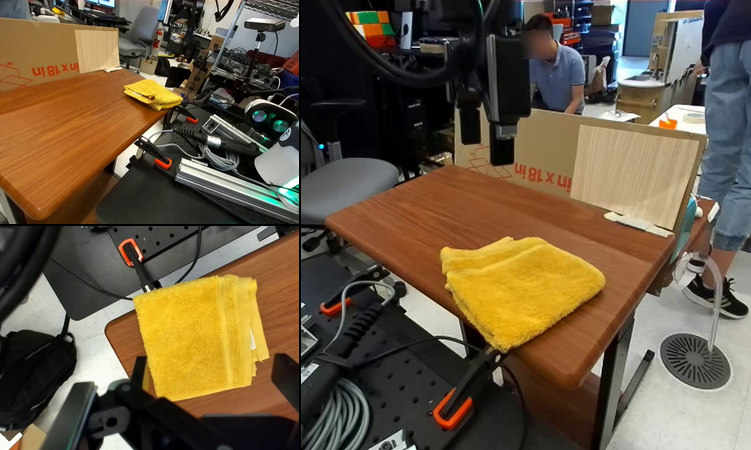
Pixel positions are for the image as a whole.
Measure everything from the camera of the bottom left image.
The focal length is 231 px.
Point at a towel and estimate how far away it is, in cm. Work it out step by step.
Pixel: (190, 340)
Edges: (144, 349), (262, 324)
Apparent size = sqrt((262 - 144)^2 + (349 - 324)^2) = 121 px
Real size ≈ 17.2 cm
Distance = focal length * real size / apparent size = 231 * 17.2 / 121 = 32.8 cm
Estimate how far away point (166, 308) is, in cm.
32.6
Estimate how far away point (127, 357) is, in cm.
37.1
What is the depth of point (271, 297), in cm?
34.1
